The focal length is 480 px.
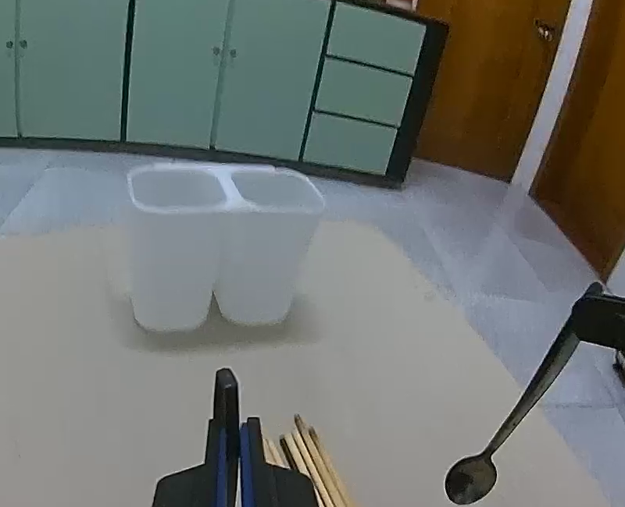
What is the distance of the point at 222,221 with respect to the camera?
0.341m

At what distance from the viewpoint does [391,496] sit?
12.02 inches

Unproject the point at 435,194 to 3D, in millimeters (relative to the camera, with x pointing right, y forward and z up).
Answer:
(589, 2230, 285)

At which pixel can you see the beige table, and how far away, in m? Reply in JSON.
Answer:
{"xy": [13, 402], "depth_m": 0.282}

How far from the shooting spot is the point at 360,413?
365 millimetres

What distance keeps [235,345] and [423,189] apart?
1.989 m

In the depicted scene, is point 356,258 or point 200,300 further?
point 356,258

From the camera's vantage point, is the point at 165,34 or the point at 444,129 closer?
the point at 165,34

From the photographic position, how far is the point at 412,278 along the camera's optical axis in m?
0.553

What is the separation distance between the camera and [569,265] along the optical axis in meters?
2.025

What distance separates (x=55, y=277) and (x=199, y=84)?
1.519 metres

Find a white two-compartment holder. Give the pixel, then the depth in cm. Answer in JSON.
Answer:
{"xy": [224, 254], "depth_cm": 36.7}

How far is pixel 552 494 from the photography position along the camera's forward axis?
336 millimetres

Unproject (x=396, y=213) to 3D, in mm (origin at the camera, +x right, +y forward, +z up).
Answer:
(344, 1939, 166)

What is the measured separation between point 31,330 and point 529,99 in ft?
9.196

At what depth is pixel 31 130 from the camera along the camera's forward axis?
5.655 ft

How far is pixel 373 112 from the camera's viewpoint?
6.246 ft

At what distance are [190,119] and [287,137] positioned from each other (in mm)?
396

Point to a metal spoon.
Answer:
[470,478]

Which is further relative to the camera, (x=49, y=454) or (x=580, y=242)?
(x=580, y=242)
